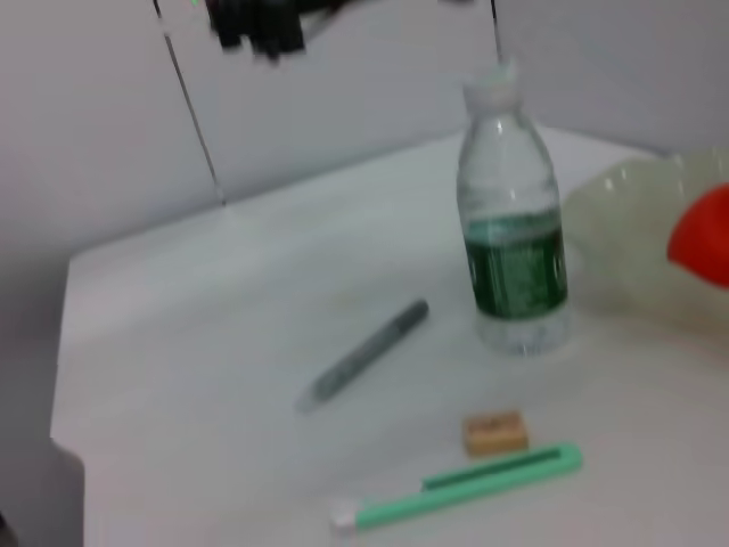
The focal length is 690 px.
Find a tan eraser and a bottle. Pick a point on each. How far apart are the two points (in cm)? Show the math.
Tan eraser: pixel (490, 433), depth ~ 36.7 cm
Bottle: pixel (507, 185), depth ~ 39.5 cm
Gap in the image plane ~ 13.6 cm
Depth gap = 39.5 - 36.7 = 2.8 cm
Total distance = sqrt(gap in the image plane**2 + depth gap**2) = sqrt(13.6**2 + 2.8**2) = 13.9 cm
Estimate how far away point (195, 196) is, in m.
0.863
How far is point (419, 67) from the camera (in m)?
0.895
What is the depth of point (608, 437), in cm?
36.1
